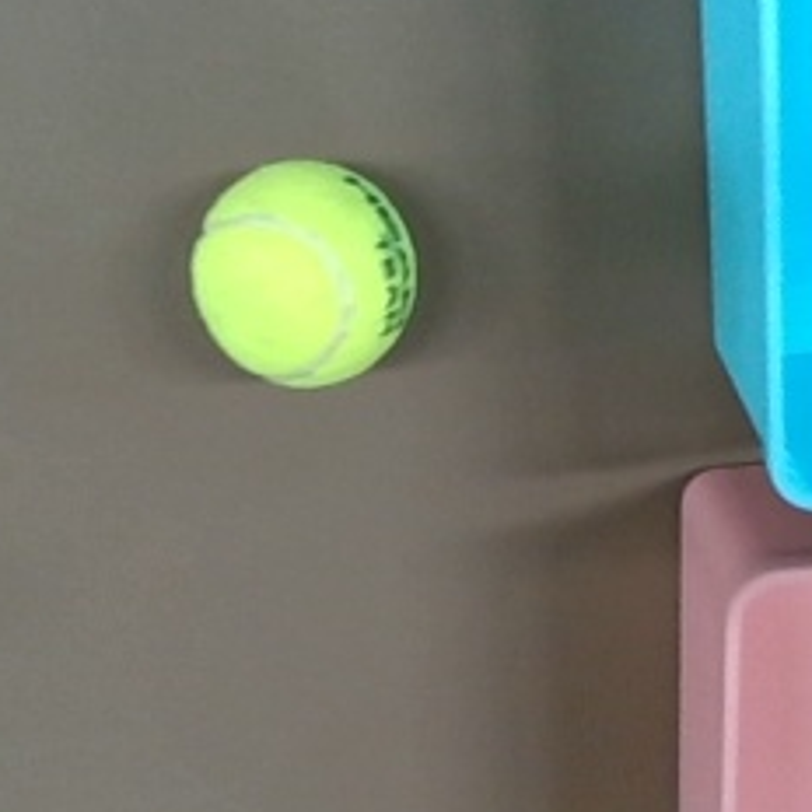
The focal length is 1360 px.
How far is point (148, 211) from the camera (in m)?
0.431
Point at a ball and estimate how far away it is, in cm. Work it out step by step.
Pixel: (299, 271)
Edges: (302, 162), (302, 386)
Size in pixels = 386 - 162 = 224 px
Actual size ~ 6.3 cm
Depth = focal length * actual size / size in pixels = 1360 * 6.3 / 224 = 38.2 cm
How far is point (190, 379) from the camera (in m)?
0.453
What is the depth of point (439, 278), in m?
0.442
